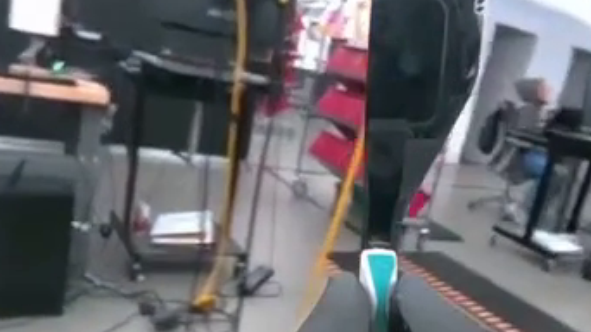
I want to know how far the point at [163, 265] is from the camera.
2.68 m.
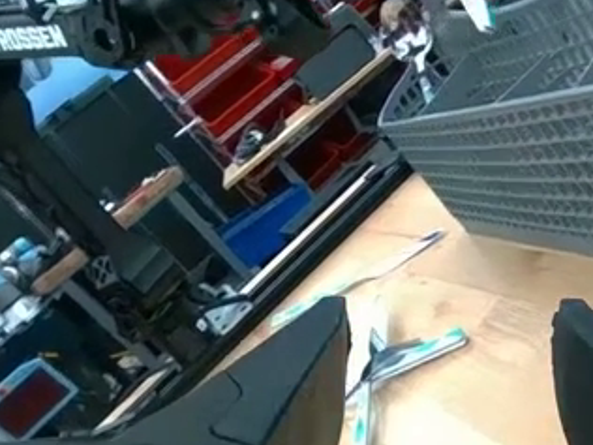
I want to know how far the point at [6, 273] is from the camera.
2.90 m.
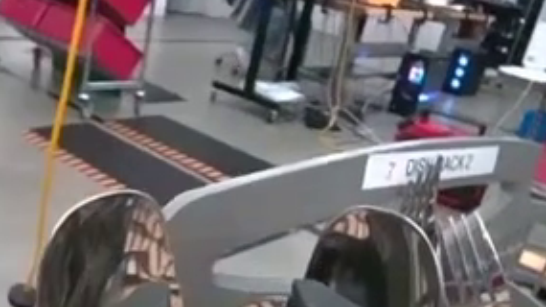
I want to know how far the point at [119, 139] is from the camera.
3.25 m.
